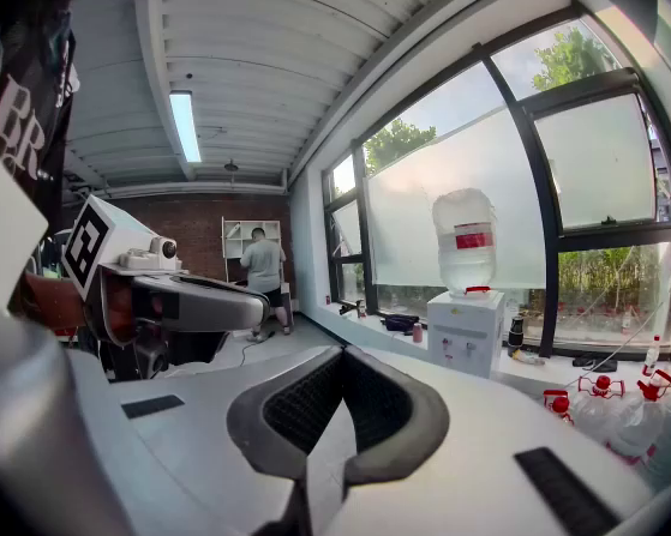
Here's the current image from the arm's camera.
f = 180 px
Of the spot at pixel [214, 235] and the dispenser at [462, 332], the more distant from the viewpoint is the spot at pixel [214, 235].
Of the spot at pixel [256, 250] and the spot at pixel [341, 411], the more distant from the viewpoint is the spot at pixel [256, 250].
Of the spot at pixel [391, 273] and the spot at pixel [478, 276], the more distant from the viewpoint is the spot at pixel [391, 273].
Of the spot at pixel [490, 152] and the spot at pixel [360, 187], the more distant from the viewpoint is the spot at pixel [360, 187].
